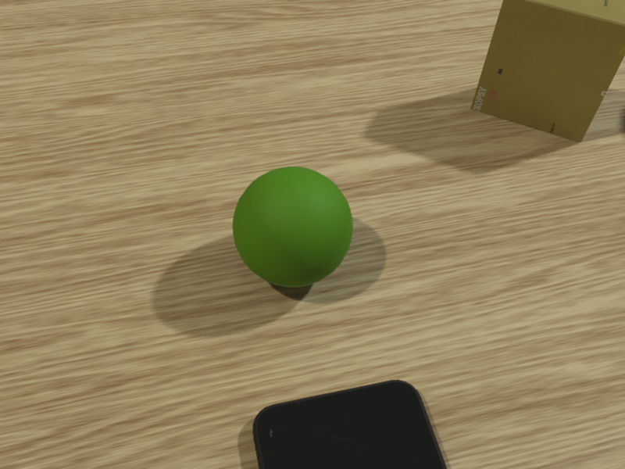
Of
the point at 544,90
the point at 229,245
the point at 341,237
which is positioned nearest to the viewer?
the point at 341,237

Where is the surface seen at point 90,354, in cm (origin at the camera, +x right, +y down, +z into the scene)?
(-10.0, 5.4, 28.0)

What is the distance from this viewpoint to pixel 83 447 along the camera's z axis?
254 mm

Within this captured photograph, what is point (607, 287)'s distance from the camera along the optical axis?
0.314m

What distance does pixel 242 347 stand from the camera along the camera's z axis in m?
0.285

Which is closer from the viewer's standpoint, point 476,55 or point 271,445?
point 271,445

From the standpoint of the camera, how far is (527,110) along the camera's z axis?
38.1 centimetres

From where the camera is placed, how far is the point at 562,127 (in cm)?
37.9

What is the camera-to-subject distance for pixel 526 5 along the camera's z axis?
1.101 feet

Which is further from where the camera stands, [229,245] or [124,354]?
[229,245]

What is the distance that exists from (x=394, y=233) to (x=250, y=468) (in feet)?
0.466

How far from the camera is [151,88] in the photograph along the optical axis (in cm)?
39.9

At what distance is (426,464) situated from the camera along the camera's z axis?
24.6 cm

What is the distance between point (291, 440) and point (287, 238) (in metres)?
0.083

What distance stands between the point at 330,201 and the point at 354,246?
0.056m

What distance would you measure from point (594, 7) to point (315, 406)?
9.98 inches

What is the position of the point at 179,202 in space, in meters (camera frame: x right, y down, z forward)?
(-0.073, -0.018, 0.339)
